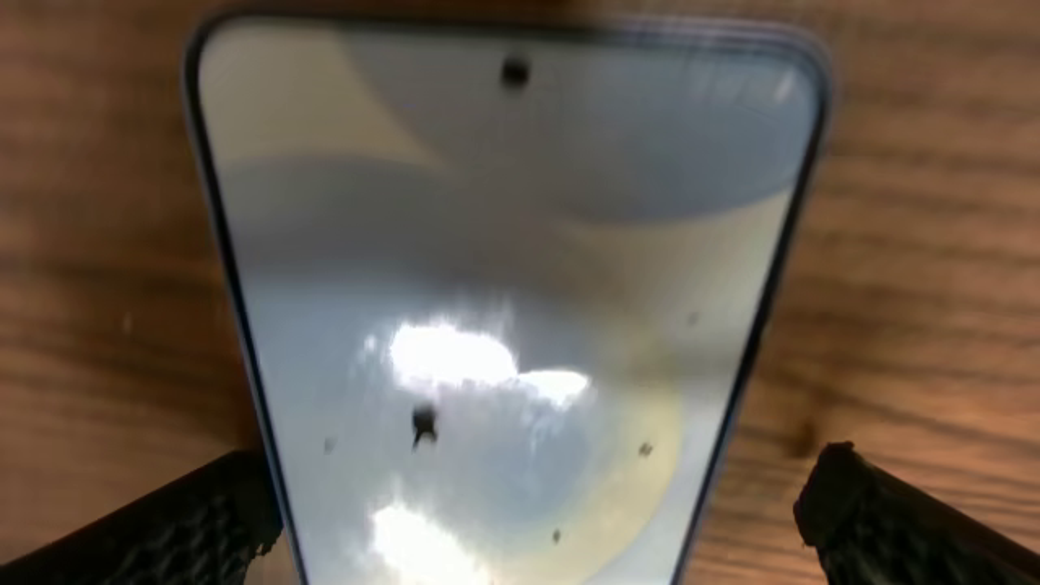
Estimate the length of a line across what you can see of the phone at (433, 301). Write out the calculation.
Actual size ≈ 8.2 cm
Endpoints: (233, 297), (767, 309)
Apparent size = √((767 - 233)² + (309 - 297)²) = 534 px
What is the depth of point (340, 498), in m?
0.10
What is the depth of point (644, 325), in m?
0.08
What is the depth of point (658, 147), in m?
0.07
